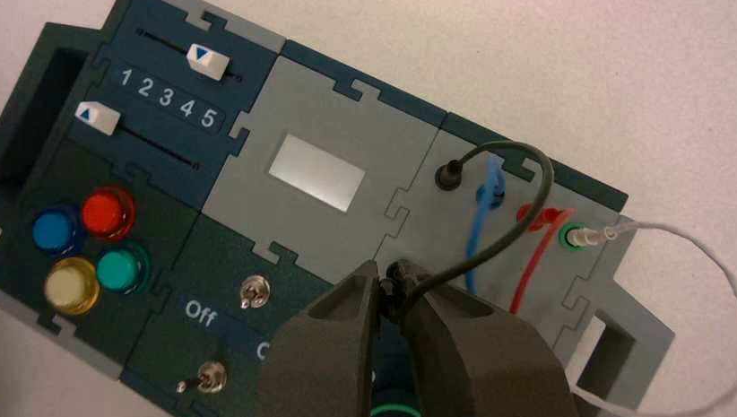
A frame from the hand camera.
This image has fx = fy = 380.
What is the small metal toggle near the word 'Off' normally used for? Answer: Switching something on or off
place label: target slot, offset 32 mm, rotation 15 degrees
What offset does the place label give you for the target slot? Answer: The place label gives an offset of 32 mm.
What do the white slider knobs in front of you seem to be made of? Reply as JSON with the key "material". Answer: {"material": "plastic"}
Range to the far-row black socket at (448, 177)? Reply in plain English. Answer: Estimated at 187 mm.
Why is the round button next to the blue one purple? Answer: It isn't purple; the round buttons near the blue one are red, green and yellow.
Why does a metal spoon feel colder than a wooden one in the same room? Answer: Metal conducts heat away from your hand faster than wood does.
